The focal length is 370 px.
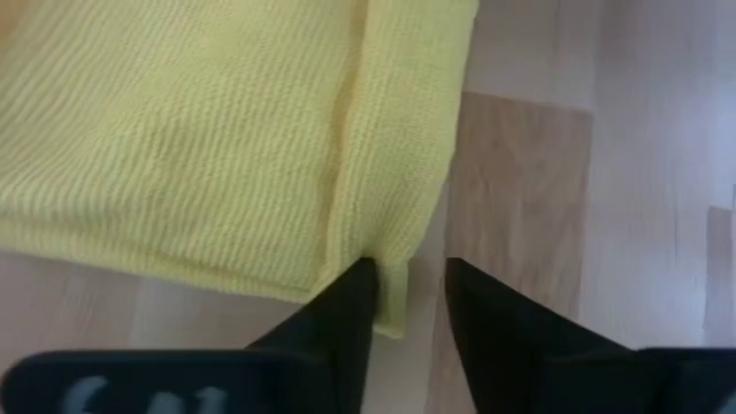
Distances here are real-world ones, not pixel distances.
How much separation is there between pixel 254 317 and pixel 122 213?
44mm

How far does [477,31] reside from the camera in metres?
0.111

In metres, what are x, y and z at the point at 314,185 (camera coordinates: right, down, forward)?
(-0.016, -0.007, 0.103)

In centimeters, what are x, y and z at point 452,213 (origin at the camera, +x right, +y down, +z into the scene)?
(2.3, 0.1, 10.4)

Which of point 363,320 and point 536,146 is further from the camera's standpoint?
point 536,146

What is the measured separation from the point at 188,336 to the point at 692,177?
0.503 feet

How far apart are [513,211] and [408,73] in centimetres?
4.9

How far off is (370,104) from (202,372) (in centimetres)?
7.9

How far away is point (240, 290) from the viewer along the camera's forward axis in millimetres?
100

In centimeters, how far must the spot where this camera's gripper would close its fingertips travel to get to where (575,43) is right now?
8.7

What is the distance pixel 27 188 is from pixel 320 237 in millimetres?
74

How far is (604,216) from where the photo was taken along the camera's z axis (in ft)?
0.356

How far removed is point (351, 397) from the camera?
0.070m

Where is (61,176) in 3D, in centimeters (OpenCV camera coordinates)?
(-7.9, -0.9, 9.3)

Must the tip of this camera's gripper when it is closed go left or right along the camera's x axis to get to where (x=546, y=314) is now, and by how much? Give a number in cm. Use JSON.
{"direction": "right", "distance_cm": 2.3}

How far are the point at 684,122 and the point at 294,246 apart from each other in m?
0.122

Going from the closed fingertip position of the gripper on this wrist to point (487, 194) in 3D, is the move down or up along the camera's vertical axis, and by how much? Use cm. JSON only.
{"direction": "up", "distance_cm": 2.4}

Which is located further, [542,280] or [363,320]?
[542,280]

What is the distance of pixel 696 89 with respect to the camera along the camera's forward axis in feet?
0.368

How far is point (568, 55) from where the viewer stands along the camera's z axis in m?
0.111

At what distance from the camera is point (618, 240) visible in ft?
0.355

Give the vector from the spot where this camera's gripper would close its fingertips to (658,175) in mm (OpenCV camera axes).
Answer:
(76, -30, 1)

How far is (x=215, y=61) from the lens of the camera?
0.335 ft

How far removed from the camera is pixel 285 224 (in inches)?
3.96
